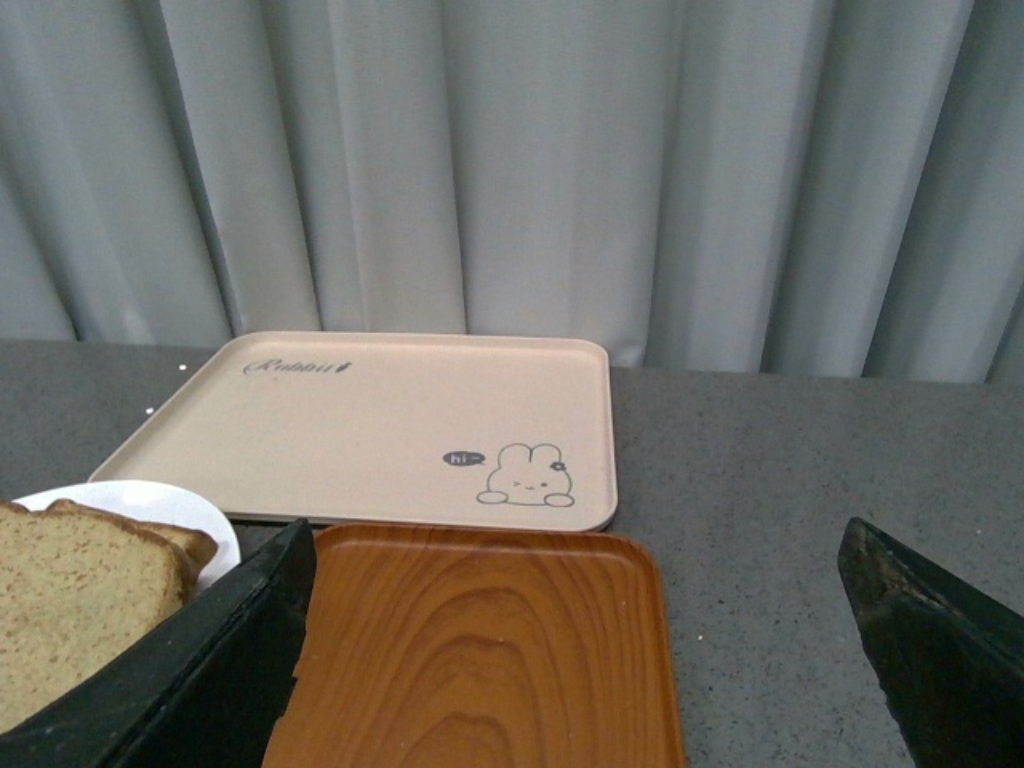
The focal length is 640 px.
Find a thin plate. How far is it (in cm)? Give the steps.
Pixel: (325, 428)
Endpoints: (148, 421), (611, 436)
Size in pixels = √((611 − 148)² + (436 − 421)²) = 463 px
Actual size ≈ 38.4 cm
Distance = focal length × actual size / size in pixels = 640 × 38.4 / 463 = 53.1 cm
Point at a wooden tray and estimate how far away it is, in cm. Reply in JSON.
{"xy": [464, 647], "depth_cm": 34.9}
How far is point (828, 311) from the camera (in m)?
0.597
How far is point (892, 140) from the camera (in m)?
0.503
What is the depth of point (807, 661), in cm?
34.3
